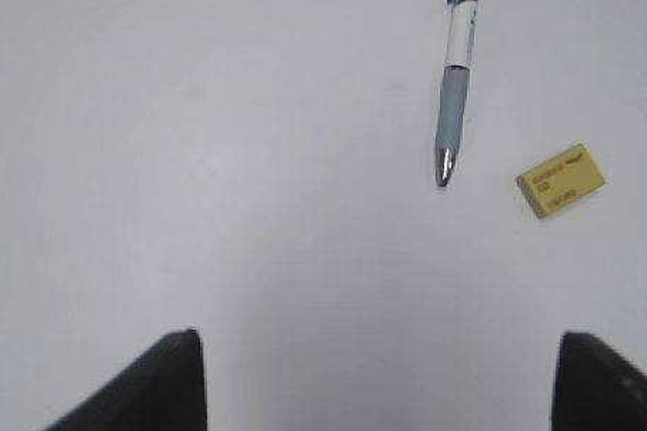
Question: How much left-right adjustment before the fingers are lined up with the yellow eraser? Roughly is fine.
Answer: 8 cm right

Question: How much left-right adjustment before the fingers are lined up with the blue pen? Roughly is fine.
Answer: 4 cm right

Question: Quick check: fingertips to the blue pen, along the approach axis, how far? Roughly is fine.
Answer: ~22 cm

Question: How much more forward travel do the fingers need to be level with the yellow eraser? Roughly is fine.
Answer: ~18 cm

